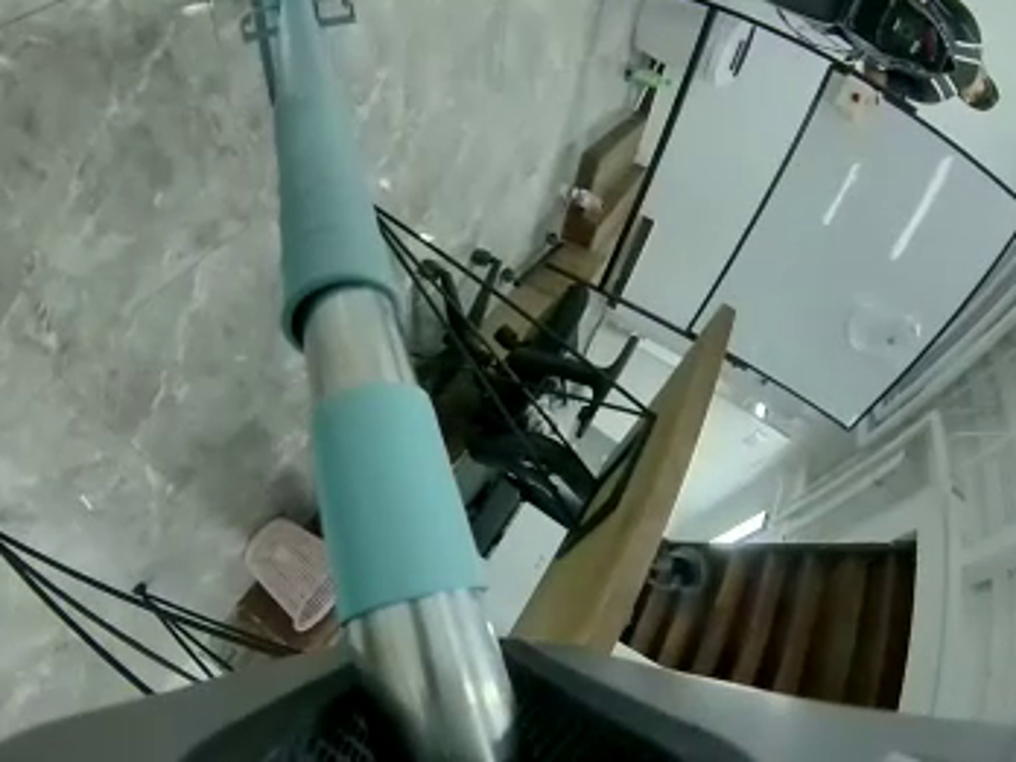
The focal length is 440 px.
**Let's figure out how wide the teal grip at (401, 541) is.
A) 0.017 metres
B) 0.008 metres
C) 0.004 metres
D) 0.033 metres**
D

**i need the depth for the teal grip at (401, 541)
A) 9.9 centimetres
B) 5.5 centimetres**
A

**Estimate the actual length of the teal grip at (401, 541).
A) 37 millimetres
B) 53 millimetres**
B

